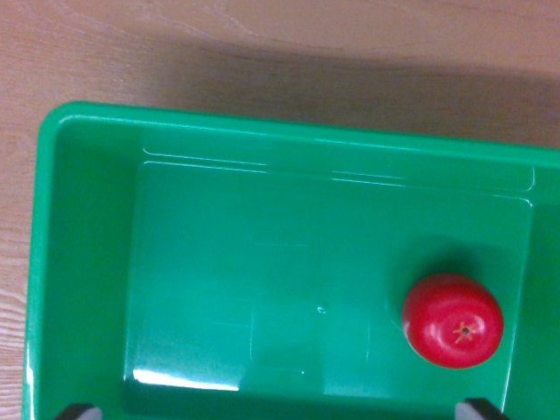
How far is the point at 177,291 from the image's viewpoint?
47.2cm

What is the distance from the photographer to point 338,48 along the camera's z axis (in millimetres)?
459

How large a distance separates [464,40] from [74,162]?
32.5 centimetres

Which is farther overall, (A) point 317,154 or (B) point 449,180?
(B) point 449,180

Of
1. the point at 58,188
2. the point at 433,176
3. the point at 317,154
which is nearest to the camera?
the point at 58,188

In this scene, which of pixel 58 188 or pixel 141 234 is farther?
pixel 141 234

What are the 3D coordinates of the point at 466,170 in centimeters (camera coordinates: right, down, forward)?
(13.4, -2.8, 39.1)

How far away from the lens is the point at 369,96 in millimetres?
463

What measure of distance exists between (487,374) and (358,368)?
0.379 feet

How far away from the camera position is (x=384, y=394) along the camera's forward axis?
485 mm

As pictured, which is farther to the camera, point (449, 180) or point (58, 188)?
point (449, 180)

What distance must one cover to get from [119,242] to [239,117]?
0.561 feet

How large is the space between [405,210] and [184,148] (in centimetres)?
19.5

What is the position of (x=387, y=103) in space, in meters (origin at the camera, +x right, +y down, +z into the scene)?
(0.091, -0.091, 0.464)

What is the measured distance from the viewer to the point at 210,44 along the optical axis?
45.8cm

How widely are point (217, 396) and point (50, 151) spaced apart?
263mm

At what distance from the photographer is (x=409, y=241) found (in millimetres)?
473

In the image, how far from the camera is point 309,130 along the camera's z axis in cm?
33.7

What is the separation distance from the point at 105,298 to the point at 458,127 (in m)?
0.324

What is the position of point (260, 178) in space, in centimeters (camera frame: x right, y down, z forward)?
(-1.7, -2.7, 46.5)

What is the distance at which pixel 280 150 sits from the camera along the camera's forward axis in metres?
0.388

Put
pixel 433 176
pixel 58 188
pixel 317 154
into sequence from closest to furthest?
pixel 58 188
pixel 317 154
pixel 433 176

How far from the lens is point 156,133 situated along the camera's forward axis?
1.164 ft
